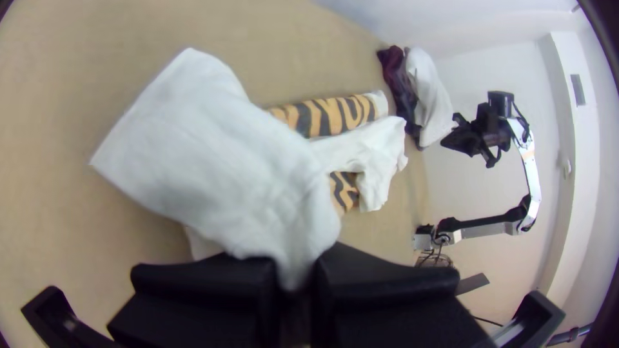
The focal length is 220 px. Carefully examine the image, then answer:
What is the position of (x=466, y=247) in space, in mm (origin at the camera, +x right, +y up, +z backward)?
(1545, -616, -1478)

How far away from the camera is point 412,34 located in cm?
79.2

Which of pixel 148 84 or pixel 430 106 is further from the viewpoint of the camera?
pixel 430 106

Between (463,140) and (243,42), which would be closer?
(243,42)

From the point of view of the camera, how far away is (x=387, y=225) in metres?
0.461

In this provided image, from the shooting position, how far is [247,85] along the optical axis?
0.241 meters

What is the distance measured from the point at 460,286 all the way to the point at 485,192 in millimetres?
955

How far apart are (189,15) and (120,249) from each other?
0.255 meters

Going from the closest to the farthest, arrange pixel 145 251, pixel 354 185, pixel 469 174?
pixel 145 251 → pixel 354 185 → pixel 469 174

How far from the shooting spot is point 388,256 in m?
0.460

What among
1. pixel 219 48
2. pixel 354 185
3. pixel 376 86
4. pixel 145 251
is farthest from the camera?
pixel 376 86

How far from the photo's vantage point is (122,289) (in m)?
0.128

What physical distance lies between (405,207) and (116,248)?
620 millimetres

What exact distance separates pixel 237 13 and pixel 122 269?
0.322 meters

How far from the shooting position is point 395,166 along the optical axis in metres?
0.390

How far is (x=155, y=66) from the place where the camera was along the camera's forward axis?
165 millimetres

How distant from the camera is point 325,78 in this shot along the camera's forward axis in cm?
35.1

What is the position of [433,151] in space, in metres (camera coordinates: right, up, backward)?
(1.232, 0.240, -1.676)

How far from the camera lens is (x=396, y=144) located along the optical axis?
379mm

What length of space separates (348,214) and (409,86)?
0.461m

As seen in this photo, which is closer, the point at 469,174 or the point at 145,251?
the point at 145,251

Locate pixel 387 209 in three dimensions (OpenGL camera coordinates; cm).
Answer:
(20.9, -7.0, -46.5)

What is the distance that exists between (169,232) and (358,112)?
1.008 feet
